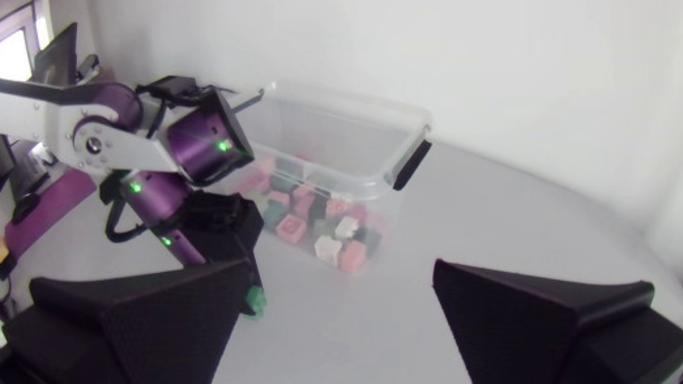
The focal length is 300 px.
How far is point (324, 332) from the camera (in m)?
0.32
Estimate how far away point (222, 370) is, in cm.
27.2
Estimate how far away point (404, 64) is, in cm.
60.6
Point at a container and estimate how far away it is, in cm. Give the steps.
Position in the image: (338, 143)
Endpoints: (284, 240), (349, 94)
Size in pixels = sqrt((349 - 284)^2 + (240 - 94)^2) = 160 px
Actual size: about 22.8 cm
Depth = focal length * actual size / size in pixels = 300 * 22.8 / 160 = 42.8 cm
